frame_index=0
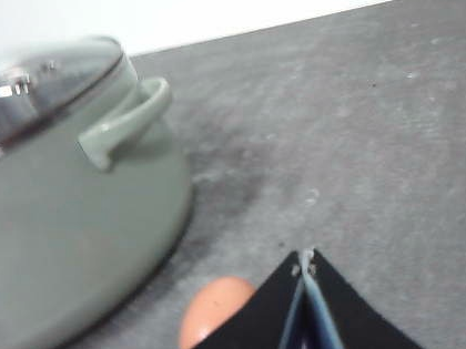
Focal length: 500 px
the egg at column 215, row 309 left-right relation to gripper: Left
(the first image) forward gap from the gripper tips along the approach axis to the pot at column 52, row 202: 13.7 cm
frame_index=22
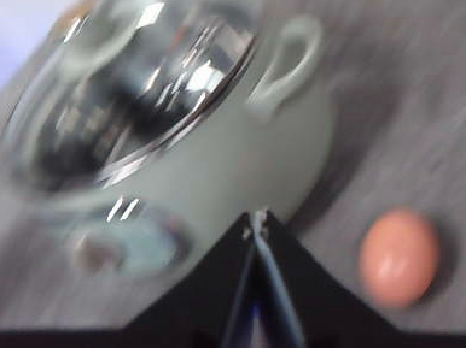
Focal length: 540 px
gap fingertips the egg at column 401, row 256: 20.6 cm
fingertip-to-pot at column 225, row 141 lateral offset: 1.9 cm to the left
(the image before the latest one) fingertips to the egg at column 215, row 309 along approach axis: 10.2 cm
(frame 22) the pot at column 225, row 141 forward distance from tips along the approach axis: 19.3 cm
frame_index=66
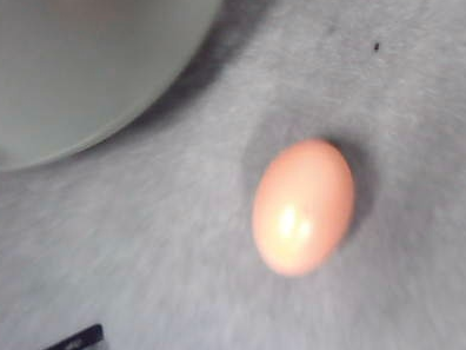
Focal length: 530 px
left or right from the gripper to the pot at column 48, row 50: Left
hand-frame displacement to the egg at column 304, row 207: 0.5 cm to the right / 0.4 cm up / 9.6 cm forward
